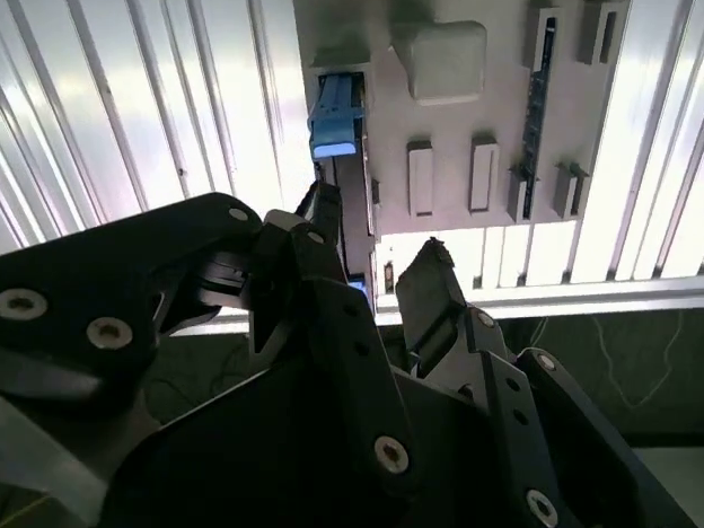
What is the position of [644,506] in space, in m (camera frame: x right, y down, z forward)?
(0.053, 0.043, 0.080)

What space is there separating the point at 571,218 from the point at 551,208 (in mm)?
22

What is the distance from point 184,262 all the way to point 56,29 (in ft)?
1.031

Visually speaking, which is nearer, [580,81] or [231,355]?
[580,81]

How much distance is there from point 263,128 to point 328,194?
21.6cm

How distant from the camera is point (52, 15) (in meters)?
0.294

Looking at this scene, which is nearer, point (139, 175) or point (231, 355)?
point (139, 175)

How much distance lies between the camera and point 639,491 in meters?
0.083

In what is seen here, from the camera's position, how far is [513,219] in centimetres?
34.2

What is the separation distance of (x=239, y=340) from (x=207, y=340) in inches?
4.51

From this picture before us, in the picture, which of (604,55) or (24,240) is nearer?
(604,55)

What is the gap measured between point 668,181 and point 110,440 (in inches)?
16.46

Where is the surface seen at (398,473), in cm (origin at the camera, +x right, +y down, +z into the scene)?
(0.6, 2.9, 6.1)

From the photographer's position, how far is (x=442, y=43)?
0.556 feet

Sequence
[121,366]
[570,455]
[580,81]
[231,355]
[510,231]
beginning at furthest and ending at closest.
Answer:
[231,355] → [510,231] → [580,81] → [570,455] → [121,366]

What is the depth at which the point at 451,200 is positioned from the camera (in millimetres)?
353

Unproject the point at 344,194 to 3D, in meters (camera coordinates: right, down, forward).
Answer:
(-0.003, -0.030, 0.194)

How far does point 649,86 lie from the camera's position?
31.6 centimetres

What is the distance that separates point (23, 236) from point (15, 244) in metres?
0.013

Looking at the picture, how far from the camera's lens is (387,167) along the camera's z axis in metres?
0.340

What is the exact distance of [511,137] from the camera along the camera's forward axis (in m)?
0.328

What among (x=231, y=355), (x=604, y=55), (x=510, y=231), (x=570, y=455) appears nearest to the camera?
(x=570, y=455)

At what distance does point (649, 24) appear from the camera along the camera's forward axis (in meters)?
0.295
